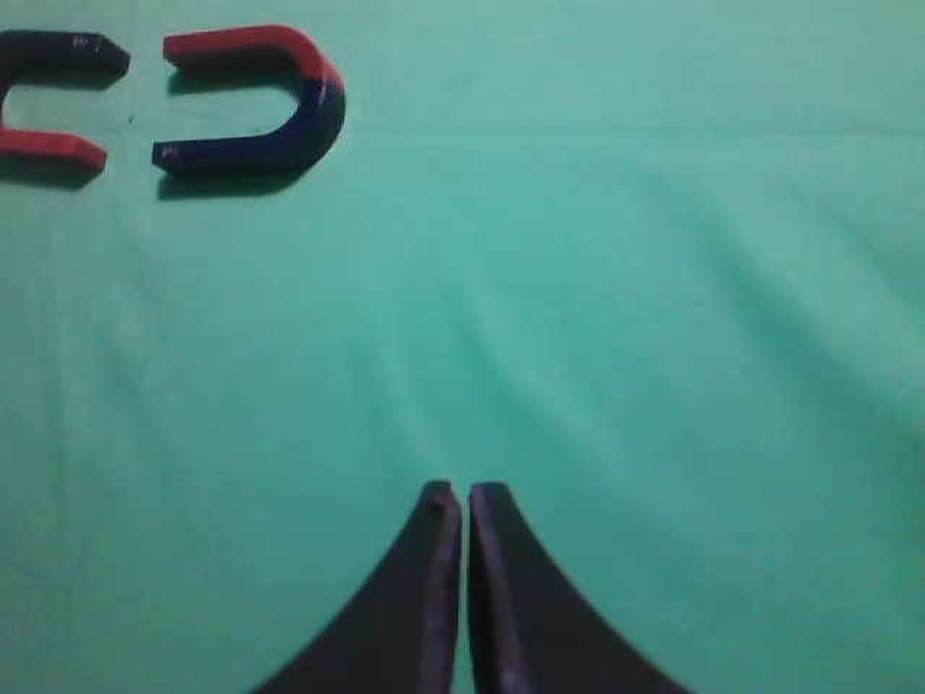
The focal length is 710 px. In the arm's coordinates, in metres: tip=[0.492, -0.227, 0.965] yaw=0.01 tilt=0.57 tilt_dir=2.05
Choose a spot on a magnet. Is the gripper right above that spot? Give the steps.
Magnet: pixel (321, 113)
Going straight down, the gripper lands at: (569, 416)
Offset right in the image ≈ -0.103 m
Offset up in the image ≈ 0.129 m
Image right, in the arm's axes = (cos(yaw), sin(yaw)) = (cos(0.01), sin(0.01)) = (1.000, 0.010)
Image up, in the arm's axes = (-sin(yaw), cos(yaw)) = (-0.010, 1.000)
Move = offset right × image right + offset up × image up = -0.103 × (1.000, 0.010) + 0.129 × (-0.010, 1.000) = (-0.104, 0.128) m
New position = tip + move = (0.492, -0.227) + (-0.104, 0.128) = (0.388, -0.099) m
Distance to move = √((-0.104)² + 0.128²) = 0.165 m
Lined up (within 0.02 m)? 0.165 ≥ 0.02, so no
